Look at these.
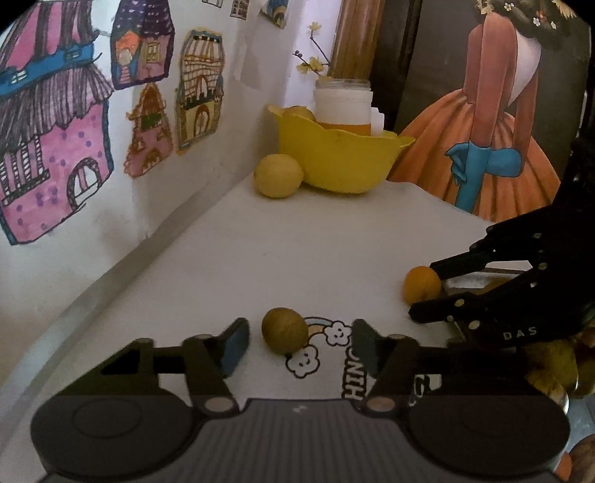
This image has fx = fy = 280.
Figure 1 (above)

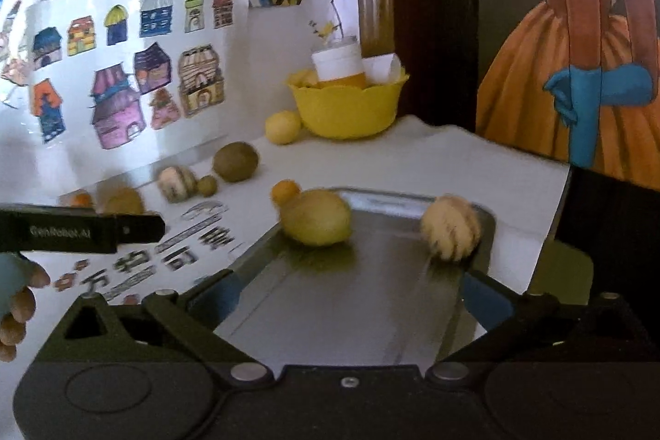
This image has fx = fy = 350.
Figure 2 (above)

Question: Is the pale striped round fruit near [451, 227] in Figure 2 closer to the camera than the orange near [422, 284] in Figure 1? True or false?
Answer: false

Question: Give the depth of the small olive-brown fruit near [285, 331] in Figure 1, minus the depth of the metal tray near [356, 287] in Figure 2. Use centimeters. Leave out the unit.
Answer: -12.6

